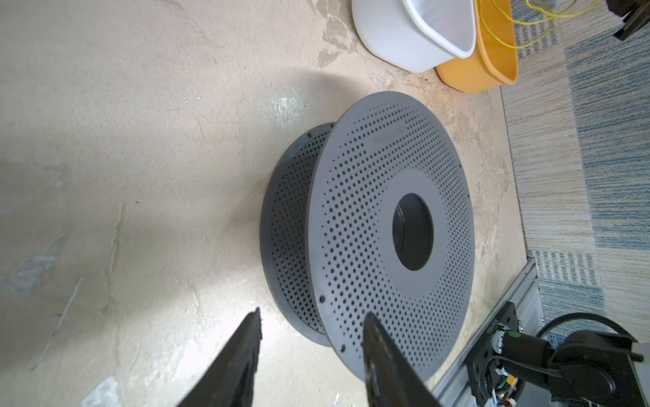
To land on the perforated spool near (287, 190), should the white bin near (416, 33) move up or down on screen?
down

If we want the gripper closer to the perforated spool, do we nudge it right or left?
left

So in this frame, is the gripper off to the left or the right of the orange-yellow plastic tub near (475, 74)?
left

